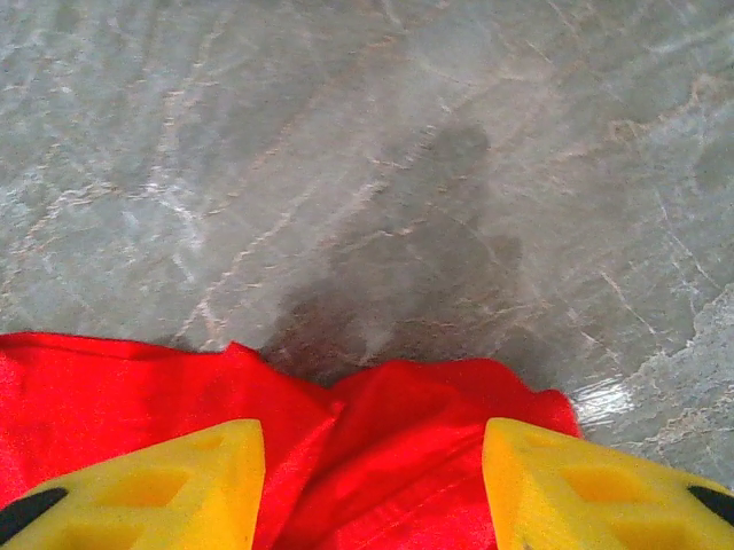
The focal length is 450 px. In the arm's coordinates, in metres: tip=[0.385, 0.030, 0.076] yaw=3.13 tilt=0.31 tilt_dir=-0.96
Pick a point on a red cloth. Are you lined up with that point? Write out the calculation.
Red cloth: pixel (373, 457)
Where the gripper would land: (401, 351)
Gap right in the picture ≈ -0.006 m
Gap up in the picture ≈ -0.024 m
Picture right, in the arm's axes = (cos(yaw), sin(yaw)) = (cos(3.13), sin(3.13)) = (-1.000, 0.012)
Picture up, in the arm's axes = (-sin(yaw), cos(yaw)) = (-0.012, -1.000)
Move = gap right × picture right + gap up × picture up = -0.006 × (-1.000, 0.012) + (-0.024) × (-0.012, -1.000) = (0.006, 0.024) m
New position = tip + move = (0.385, 0.030) + (0.006, 0.024) = (0.391, 0.054) m
Distance to move = √(0.006² + 0.024²) = 0.025 m
Lined up (within 0.02 m)? 0.025 ≥ 0.02, so no
